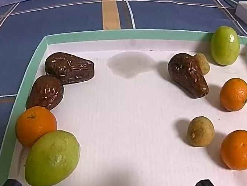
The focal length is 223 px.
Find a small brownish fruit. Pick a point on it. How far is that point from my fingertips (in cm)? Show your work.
Where the fingertips would meet: at (108, 180), depth ≈ 12.9 cm
Small brownish fruit: at (200, 130), depth ≈ 18.1 cm
Forward = object depth - fingertip depth = 18.1 - 12.9 = 5.2 cm
Right of the fingertips ≈ 8.0 cm
Down from the fingertips ≈ -2.7 cm
Straight-line distance = √(forward² + right² + down²) = √(5.2² + 8.0² + (-2.7)²) = 9.9 cm
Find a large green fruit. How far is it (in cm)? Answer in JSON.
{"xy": [52, 158], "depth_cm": 16.5}
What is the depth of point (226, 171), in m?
0.178
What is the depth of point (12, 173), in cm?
18.1
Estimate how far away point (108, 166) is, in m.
0.191
